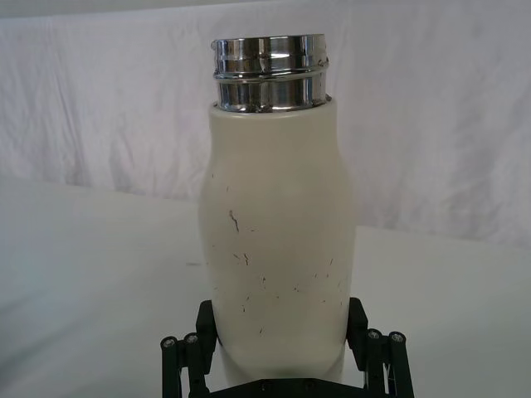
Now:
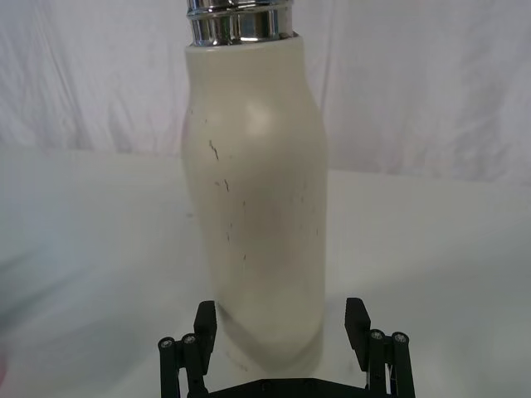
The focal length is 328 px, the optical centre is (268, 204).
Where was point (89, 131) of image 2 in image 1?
[89, 167]
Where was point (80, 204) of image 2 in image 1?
[78, 246]
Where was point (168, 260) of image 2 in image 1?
[171, 314]
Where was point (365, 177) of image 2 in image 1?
[364, 230]
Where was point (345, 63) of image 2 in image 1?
[347, 121]
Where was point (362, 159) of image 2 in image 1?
[360, 211]
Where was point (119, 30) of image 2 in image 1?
[130, 75]
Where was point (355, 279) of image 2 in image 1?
hidden
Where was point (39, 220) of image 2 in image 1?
[35, 262]
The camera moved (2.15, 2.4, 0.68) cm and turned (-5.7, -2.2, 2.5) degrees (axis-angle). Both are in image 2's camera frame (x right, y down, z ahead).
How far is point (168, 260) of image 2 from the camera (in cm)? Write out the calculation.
In image 1: (171, 314)
Lens distortion: small
With the camera's turn undone = (171, 314) rotated by (5.7, 2.2, -2.5) degrees = (191, 282)
Parallax in x = 191 - 168 = 23 px
Pixels from centre = 191 - 268 = -77 px
Depth = (focal length × move right - pixels from centre × move ahead) / parallax = (328 × 2.15 - (-77) × 0.68) / 23 = (705.2 - (-52.36)) / 23 = 757.56 / 23 = 32.9 cm
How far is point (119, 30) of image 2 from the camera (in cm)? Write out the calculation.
In image 1: (130, 75)
Lens distortion: small
With the camera's turn undone = (130, 75) rotated by (5.7, 2.2, -2.5) degrees = (133, 44)
Parallax in x = 133 - 119 = 14 px
Pixels from centre = 133 - 268 = -135 px
Depth = (focal length × move right - pixels from centre × move ahead) / parallax = (328 × 2.15 - (-135) × 0.68) / 14 = (705.2 - (-91.8)) / 14 = 797 / 14 = 56.9 cm
